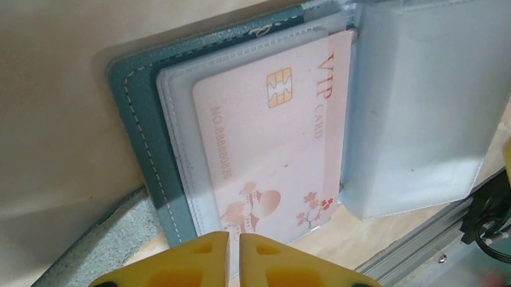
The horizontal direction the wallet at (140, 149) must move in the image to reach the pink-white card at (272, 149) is right.
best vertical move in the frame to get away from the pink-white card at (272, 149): down
